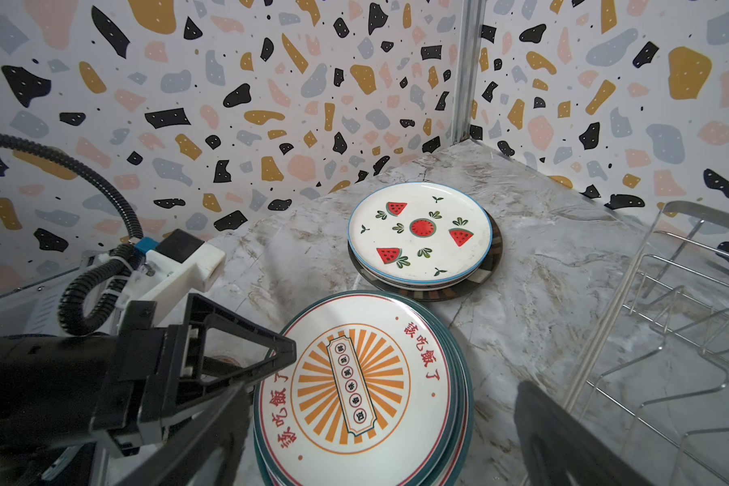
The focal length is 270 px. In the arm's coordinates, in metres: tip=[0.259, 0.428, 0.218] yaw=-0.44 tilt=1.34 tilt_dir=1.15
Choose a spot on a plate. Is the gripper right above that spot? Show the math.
Plate: pixel (419, 228)
Spot straight below the gripper: below the picture
Error right in the picture: about 0.048 m
Error up in the picture: about 0.282 m
Picture right, in the arm's axes = (cos(yaw), sin(yaw)) = (cos(-0.44), sin(-0.44)) = (0.905, -0.426)
Picture up, in the arm's axes = (-sin(yaw), cos(yaw)) = (0.426, 0.905)
Move = error right * picture right + error up * picture up = 0.048 * (0.905, -0.426) + 0.282 * (0.426, 0.905) = (0.164, 0.235) m
Goal = tip + move = (0.259, 0.428) + (0.164, 0.235) = (0.423, 0.663) m
Length of the move = sqrt(0.164^2 + 0.235^2) = 0.287 m
Lined up (within 0.02 m)? 0.287 >= 0.02, so no
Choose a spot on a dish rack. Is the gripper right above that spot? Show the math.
Dish rack: pixel (673, 390)
Spot straight below the gripper: below the picture
Error right in the picture: about 0.271 m
Error up in the picture: about 0.071 m
Picture right, in the arm's axes = (cos(yaw), sin(yaw)) = (cos(-0.44), sin(-0.44)) = (0.905, -0.426)
Picture up, in the arm's axes = (-sin(yaw), cos(yaw)) = (0.426, 0.905)
Move = error right * picture right + error up * picture up = 0.271 * (0.905, -0.426) + 0.071 * (0.426, 0.905) = (0.276, -0.051) m
Goal = tip + move = (0.259, 0.428) + (0.276, -0.051) = (0.535, 0.377) m
Length of the move = sqrt(0.276^2 + (-0.051)^2) = 0.281 m
Lined up (within 0.02 m)? 0.281 >= 0.02, so no
